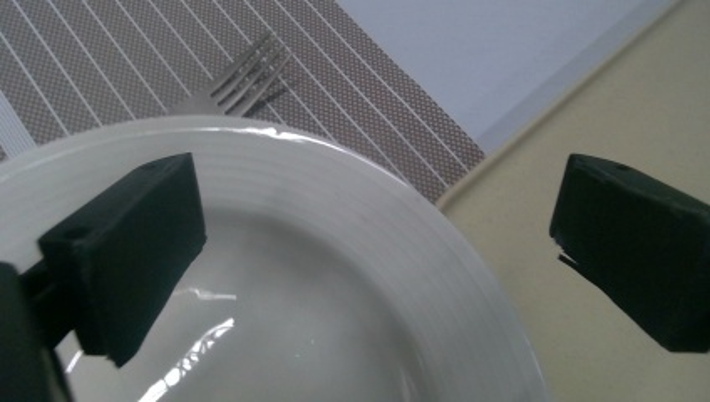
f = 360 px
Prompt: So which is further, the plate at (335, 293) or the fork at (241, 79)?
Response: the fork

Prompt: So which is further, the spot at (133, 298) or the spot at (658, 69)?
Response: the spot at (658, 69)

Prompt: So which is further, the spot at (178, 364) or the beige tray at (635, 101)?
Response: the beige tray at (635, 101)

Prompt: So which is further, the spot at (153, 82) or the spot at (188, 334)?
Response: the spot at (153, 82)

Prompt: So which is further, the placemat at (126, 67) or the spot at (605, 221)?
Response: the placemat at (126, 67)

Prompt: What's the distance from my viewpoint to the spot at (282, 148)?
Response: 121 mm

